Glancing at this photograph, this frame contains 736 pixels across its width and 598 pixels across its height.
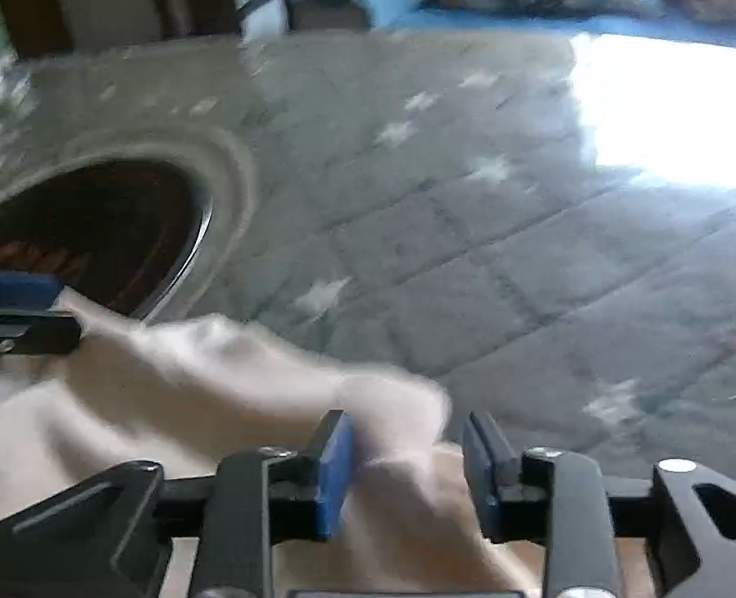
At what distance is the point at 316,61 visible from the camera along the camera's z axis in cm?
47.8

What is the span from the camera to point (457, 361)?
0.22 metres

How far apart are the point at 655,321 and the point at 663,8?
1.54 m

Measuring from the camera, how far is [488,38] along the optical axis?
46.1cm

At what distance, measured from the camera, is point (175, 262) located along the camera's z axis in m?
0.30

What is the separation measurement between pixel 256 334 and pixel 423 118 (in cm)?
20.5

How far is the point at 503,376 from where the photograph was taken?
21.3 centimetres

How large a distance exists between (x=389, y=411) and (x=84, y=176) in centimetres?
34.1

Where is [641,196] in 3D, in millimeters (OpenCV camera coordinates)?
(134, -50, 278)

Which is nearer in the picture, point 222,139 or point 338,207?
point 338,207

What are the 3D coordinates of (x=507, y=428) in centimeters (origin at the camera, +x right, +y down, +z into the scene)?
(4.6, 4.3, 19.6)

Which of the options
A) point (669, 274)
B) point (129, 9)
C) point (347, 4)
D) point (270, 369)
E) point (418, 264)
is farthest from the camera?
point (129, 9)

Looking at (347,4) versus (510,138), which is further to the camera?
(347,4)

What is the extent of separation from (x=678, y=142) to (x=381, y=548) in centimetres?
28.3

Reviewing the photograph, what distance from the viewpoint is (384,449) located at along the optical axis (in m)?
0.15

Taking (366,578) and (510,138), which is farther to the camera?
(510,138)

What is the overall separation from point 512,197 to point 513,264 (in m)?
0.05

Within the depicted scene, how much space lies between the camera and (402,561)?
5.41 inches

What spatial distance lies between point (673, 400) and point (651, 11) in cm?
151.4

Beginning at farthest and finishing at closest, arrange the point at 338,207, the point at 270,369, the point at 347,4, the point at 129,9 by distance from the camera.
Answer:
1. the point at 129,9
2. the point at 347,4
3. the point at 338,207
4. the point at 270,369

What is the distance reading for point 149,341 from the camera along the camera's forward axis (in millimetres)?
227

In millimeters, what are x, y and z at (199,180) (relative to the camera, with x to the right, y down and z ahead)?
(-104, -72, 362)

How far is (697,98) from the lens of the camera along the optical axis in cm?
34.5
